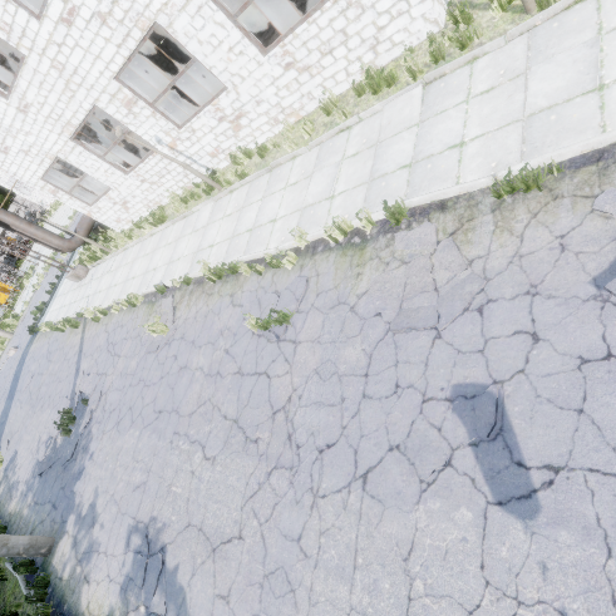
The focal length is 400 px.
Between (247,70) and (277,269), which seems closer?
(277,269)

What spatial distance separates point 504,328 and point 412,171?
12.3ft

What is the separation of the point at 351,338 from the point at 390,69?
6.15 metres

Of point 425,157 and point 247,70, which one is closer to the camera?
point 425,157

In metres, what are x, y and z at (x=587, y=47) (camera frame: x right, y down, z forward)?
(4.03, -3.74, 5.52)

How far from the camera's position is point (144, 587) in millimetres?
7676

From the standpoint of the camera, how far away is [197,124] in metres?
13.1

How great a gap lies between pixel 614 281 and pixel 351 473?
155 inches

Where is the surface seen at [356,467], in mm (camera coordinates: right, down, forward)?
(693, 2200, 5432)

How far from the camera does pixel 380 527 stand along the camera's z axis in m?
4.81

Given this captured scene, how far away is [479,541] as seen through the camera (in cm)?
396

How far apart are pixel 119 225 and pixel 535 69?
1982cm

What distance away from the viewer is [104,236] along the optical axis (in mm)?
24147

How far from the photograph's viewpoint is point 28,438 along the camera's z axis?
58.5 feet

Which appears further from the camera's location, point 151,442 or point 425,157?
point 151,442

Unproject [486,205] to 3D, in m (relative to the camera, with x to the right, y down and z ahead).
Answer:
(2.63, -1.50, 5.71)

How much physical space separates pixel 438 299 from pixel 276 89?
8.37m

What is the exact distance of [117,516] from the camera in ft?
31.7

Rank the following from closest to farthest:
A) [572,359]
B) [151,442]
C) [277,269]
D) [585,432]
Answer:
[585,432] < [572,359] < [277,269] < [151,442]

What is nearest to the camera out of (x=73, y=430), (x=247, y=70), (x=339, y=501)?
(x=339, y=501)

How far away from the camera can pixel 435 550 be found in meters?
4.24

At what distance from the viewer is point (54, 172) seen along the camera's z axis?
20090 mm

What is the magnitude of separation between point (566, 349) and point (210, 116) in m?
12.0
